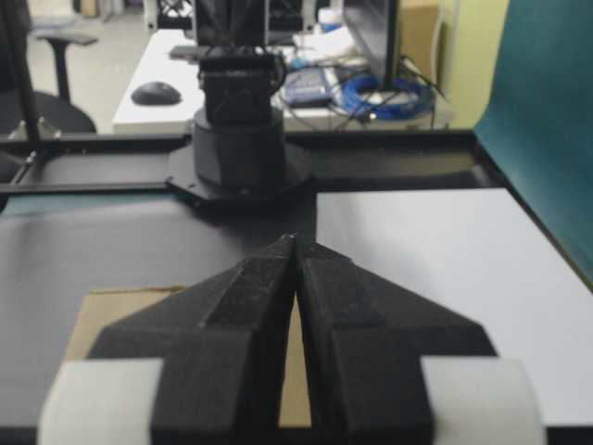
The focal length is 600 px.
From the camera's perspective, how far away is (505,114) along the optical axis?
0.921 meters

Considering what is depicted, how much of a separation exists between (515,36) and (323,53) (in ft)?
2.367

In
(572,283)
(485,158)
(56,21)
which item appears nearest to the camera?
(572,283)

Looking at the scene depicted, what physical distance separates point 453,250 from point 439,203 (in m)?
0.123

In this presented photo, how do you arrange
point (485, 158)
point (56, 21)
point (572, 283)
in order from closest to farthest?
point (572, 283), point (485, 158), point (56, 21)

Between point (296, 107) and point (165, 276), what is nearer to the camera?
point (165, 276)

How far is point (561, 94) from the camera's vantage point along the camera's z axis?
745 mm

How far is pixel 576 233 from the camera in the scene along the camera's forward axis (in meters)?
0.713

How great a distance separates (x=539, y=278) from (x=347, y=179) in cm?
32.0

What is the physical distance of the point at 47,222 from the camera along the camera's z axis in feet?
2.526

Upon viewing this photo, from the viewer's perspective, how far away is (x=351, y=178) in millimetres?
896

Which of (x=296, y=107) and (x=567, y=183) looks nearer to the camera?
(x=567, y=183)

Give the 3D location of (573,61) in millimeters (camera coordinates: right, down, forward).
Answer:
(332, -201, 713)

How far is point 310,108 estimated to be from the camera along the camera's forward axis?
4.018ft

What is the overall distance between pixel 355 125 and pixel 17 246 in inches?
27.12

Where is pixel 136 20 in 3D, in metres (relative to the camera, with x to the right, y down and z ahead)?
(-1.304, -1.756, 5.026)

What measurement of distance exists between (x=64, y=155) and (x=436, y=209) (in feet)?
1.904

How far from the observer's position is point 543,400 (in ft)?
1.680

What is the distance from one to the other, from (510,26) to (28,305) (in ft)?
2.491

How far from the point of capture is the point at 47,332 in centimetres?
58.4

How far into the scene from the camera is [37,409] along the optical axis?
499mm

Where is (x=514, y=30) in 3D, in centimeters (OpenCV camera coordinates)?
(32.4, -29.3, 87.8)
